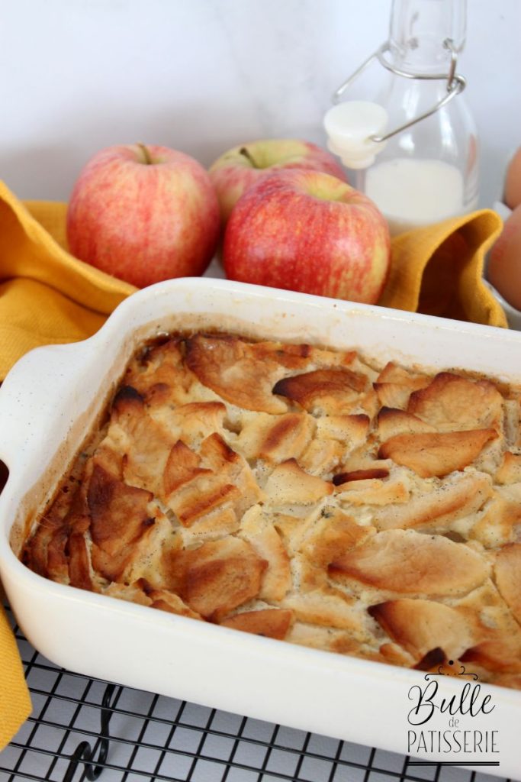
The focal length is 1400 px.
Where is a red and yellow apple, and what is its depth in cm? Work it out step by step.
Pixel: (307, 237)
Opposite edges: (229, 220), (389, 256)
Size in pixels = √((389 - 229)² + (256 - 220)²) = 164 px
Actual size ≈ 7.8 cm
Distance = focal length · actual size / size in pixels = 1400 · 7.8 / 164 = 66.6 cm
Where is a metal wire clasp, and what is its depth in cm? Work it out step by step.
Pixel: (450, 79)
Opposite edges: (332, 93), (464, 80)
Size in pixels = √((464 - 332)² + (93 - 80)²) = 133 px
Actual size ≈ 6.5 cm
Distance = focal length · actual size / size in pixels = 1400 · 6.5 / 133 = 68.4 cm
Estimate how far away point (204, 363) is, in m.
0.632
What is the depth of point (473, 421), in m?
0.610
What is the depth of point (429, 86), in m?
0.715
